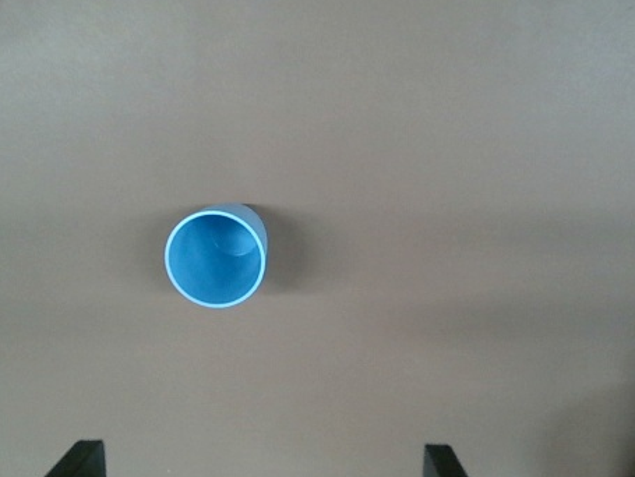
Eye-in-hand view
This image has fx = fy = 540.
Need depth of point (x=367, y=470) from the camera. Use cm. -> 58.4 cm
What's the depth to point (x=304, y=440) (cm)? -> 57.6 cm
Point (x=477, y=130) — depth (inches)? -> 19.5 in
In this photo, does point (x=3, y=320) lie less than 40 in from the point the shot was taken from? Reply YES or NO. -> YES
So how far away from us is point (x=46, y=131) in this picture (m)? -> 0.498 m
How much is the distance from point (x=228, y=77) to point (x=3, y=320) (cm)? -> 34.0 cm
